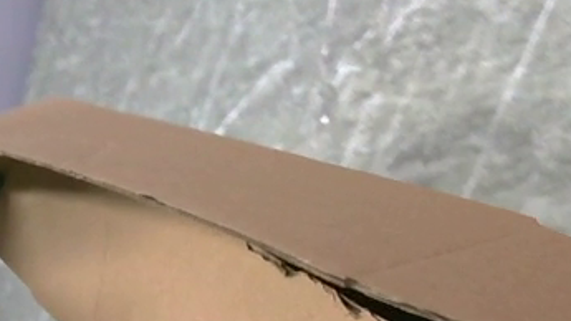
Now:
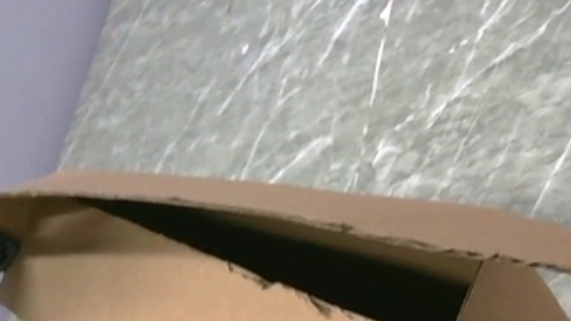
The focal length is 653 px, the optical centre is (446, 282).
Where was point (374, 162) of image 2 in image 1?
[335, 84]
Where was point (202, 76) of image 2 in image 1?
[157, 7]
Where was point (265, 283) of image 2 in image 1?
moved
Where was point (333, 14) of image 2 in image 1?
out of view
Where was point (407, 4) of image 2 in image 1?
out of view
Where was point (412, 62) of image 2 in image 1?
out of view
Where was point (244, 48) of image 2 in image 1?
out of view
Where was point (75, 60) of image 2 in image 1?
out of view
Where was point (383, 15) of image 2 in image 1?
out of view
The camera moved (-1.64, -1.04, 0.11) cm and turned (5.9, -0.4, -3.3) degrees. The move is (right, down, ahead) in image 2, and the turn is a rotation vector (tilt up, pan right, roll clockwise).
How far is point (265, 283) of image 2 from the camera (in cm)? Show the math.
Same point in image 1: it moved, so can't triangulate
Depth by eye ≈ 20.2 cm
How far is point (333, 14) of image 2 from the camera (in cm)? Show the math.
Same point in image 1: out of view, so can't triangulate
Depth by eye ≈ 55.4 cm
